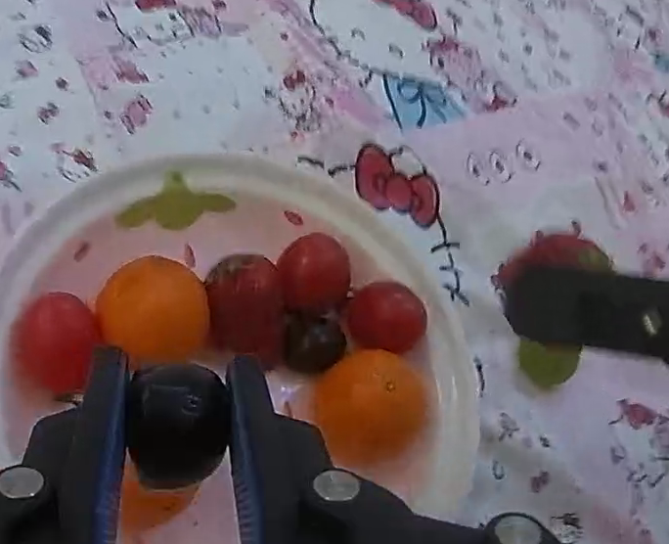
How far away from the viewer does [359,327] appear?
242mm

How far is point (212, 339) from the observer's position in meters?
0.225

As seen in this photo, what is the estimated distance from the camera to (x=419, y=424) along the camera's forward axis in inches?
8.97

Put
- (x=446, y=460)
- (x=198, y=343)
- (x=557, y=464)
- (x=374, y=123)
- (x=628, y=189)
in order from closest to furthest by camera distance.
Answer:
(x=198, y=343) → (x=446, y=460) → (x=557, y=464) → (x=374, y=123) → (x=628, y=189)

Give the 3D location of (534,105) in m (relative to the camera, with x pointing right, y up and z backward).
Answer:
(0.132, 0.101, -0.361)

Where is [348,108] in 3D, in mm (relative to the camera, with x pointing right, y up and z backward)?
(9, 79, -287)

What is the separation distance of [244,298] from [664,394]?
0.248m

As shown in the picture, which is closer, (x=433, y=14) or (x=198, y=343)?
(x=198, y=343)

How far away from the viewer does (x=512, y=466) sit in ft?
0.832

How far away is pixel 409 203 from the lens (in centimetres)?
29.0

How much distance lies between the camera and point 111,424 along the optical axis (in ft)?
0.298

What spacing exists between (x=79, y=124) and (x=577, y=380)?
10.70 inches

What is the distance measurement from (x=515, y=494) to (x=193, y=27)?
281 mm

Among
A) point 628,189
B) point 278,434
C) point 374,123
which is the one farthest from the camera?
point 628,189

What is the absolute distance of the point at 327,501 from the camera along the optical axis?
8.0 cm

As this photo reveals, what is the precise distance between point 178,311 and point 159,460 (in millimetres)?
102

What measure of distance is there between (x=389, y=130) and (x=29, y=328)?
0.195 meters

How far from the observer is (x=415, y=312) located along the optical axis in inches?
9.54

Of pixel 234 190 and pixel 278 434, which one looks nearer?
pixel 278 434

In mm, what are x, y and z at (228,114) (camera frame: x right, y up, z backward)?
(-48, 73, -269)

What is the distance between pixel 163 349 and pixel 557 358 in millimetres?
183

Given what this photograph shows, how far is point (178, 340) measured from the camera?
20.2cm
